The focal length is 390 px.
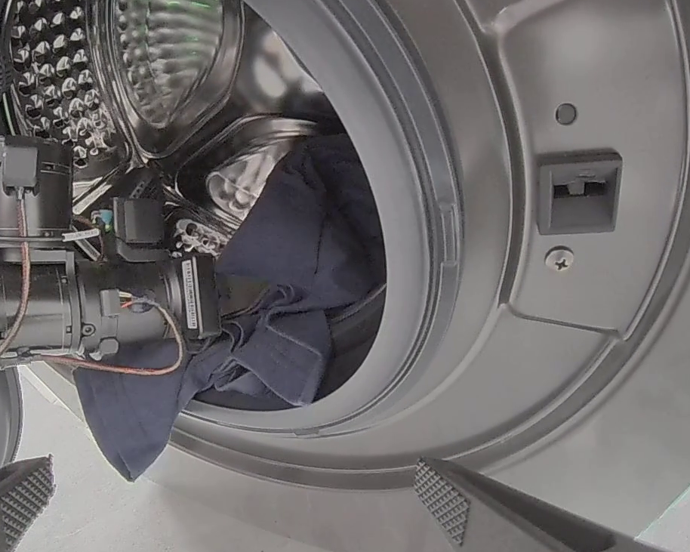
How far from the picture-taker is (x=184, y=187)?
50.5 cm

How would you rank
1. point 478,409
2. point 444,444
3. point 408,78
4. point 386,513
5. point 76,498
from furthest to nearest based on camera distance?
point 76,498 > point 386,513 > point 444,444 > point 478,409 > point 408,78

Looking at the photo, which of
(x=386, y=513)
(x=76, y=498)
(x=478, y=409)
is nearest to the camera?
(x=478, y=409)

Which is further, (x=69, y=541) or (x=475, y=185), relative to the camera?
(x=69, y=541)

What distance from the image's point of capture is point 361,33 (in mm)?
85

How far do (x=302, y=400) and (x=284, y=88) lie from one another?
1.003 feet

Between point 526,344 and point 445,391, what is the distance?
1.74 inches

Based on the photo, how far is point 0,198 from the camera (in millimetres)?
141

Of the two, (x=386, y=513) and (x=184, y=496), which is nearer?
(x=386, y=513)

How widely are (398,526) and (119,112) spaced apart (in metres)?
0.563

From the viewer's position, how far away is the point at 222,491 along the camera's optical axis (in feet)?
1.323

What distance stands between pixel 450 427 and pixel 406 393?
3.4cm

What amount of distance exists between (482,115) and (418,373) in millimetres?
104

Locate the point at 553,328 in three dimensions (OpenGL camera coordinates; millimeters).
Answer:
(70, -17, -130)

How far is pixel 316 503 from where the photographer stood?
0.310m

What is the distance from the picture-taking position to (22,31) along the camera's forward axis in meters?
0.262

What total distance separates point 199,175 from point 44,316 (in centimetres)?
37.0

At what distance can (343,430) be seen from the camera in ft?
0.697

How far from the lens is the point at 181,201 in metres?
0.514

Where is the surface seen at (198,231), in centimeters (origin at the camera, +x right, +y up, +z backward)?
(-20.2, 6.4, -52.2)

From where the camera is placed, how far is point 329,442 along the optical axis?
0.233 metres

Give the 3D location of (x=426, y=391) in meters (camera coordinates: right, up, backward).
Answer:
(0.037, -0.049, -0.172)

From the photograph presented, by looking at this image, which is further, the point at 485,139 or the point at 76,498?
the point at 76,498
